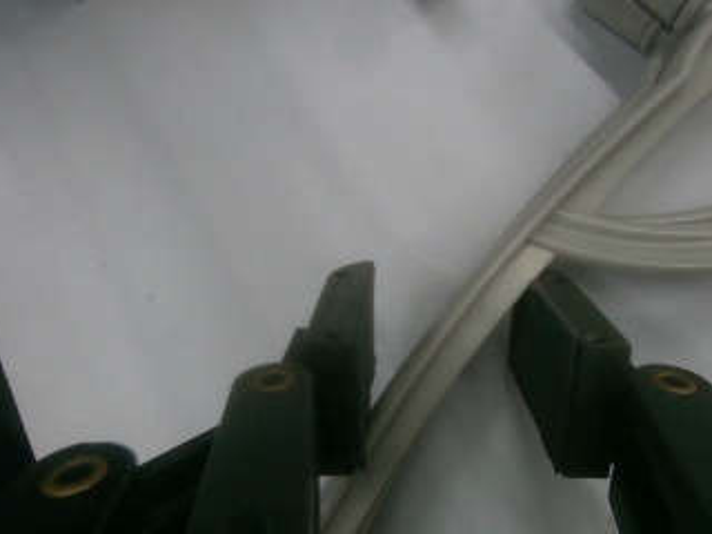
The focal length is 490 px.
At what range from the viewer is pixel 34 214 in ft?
0.516

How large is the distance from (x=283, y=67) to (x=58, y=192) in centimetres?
7.9

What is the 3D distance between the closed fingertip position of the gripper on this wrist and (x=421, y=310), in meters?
0.011

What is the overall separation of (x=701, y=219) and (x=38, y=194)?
0.181 m

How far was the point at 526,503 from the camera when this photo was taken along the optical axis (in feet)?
0.344

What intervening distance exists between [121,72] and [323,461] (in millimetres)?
145

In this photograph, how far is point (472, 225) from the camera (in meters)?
0.122

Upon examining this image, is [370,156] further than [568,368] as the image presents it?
Yes

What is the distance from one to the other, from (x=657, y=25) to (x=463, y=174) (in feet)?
0.189

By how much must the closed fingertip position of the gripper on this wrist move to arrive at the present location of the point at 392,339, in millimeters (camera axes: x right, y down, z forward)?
(-10, 12, 10)

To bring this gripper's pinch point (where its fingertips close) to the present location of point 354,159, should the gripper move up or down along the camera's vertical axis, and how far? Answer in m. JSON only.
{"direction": "up", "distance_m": 0.036}

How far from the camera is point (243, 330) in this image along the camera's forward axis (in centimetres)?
13.1

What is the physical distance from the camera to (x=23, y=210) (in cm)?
15.9

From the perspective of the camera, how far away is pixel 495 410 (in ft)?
0.364

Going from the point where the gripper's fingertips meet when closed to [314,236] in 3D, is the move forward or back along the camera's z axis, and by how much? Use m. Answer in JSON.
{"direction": "forward", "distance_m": 0.021}

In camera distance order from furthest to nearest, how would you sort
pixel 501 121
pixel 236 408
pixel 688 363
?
pixel 501 121, pixel 688 363, pixel 236 408

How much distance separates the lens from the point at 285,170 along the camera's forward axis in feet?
0.457

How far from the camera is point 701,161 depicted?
11.1cm

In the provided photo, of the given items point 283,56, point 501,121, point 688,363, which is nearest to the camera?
point 688,363

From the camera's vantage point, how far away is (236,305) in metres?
0.134

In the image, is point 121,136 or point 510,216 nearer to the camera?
point 510,216

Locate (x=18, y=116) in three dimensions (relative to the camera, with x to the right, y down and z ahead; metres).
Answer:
(-0.110, -0.049, 0.168)

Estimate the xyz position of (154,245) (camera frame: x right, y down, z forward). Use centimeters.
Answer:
(-5.7, -0.6, 14.4)

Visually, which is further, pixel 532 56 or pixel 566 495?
pixel 532 56

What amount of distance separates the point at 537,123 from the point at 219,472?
112 millimetres

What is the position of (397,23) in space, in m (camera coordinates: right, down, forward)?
(0.012, -0.072, 0.141)

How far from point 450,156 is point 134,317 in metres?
0.098
